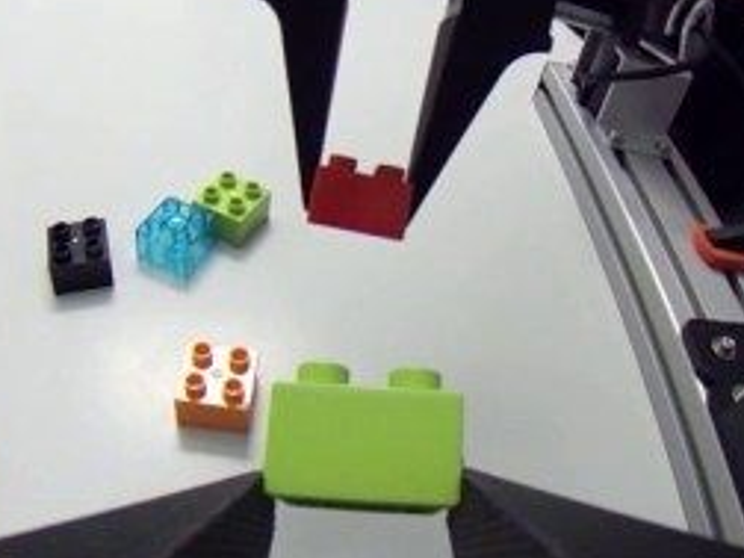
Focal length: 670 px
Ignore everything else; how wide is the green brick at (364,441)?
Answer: About 2.0 centimeters.
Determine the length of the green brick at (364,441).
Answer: About 3.3 centimeters.
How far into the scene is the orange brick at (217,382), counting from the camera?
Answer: About 27.1 centimeters.
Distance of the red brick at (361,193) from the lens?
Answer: About 21.0 centimeters.
